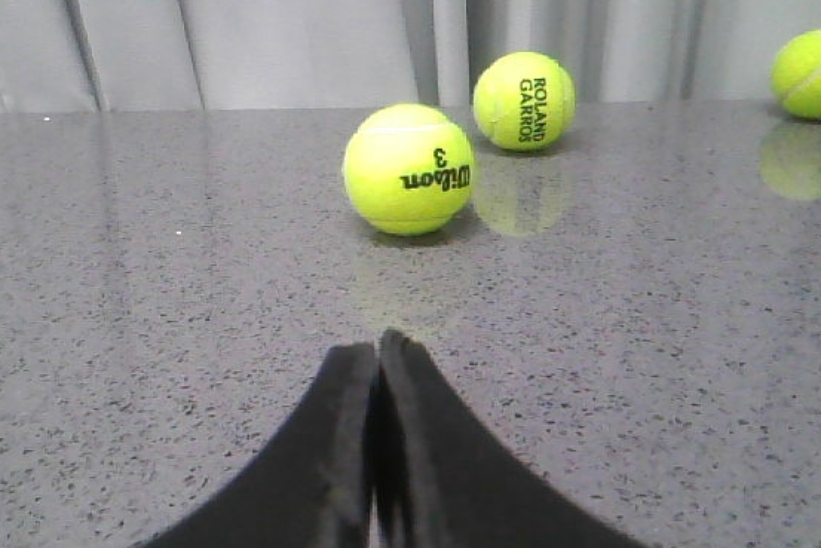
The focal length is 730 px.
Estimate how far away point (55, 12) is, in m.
0.633
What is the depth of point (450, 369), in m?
0.273
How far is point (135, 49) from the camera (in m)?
0.640
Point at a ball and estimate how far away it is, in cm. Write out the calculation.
Position in the image: (409, 158)
Edges: (409, 104), (409, 235)
Size in pixels = 235 - 104 = 131 px
Real size: about 6.5 cm
Distance from the camera = focal length * real size / size in pixels = 730 * 6.5 / 131 = 36.2 cm
